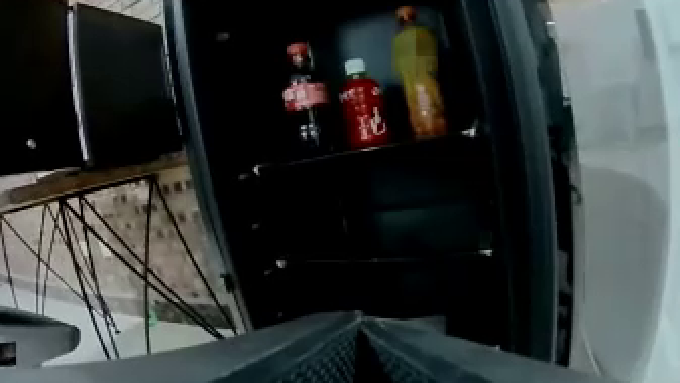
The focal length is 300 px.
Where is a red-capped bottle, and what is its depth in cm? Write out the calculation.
Location: (305, 101)
Endpoints: (303, 42), (308, 153)
Span in the image = √((308 − 303)² + (153 − 42)²) = 111 px
Actual span ≈ 15.6 cm
Depth = focal length × actual span ÷ span in the image = 300 × 15.6 ÷ 111 = 42.2 cm
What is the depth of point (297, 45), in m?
0.403
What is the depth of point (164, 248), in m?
1.175
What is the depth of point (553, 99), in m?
0.183
